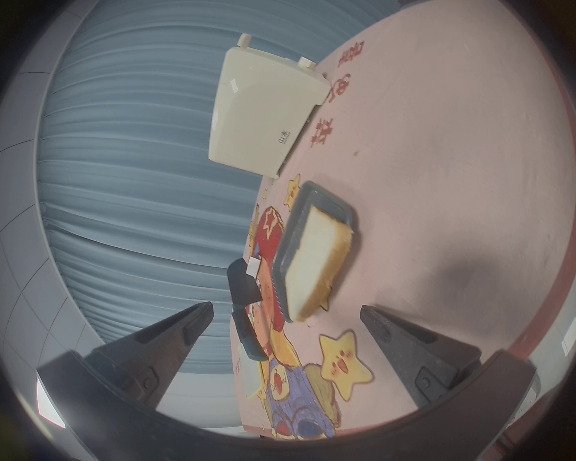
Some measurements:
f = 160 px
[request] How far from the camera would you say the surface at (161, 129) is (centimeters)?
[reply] about 66.2 cm
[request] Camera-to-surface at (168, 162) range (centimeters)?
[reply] about 75.9 cm
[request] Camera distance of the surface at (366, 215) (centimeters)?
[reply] about 12.0 cm
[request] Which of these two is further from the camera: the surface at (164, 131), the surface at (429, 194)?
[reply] the surface at (164, 131)
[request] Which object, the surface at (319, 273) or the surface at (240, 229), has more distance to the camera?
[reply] the surface at (240, 229)
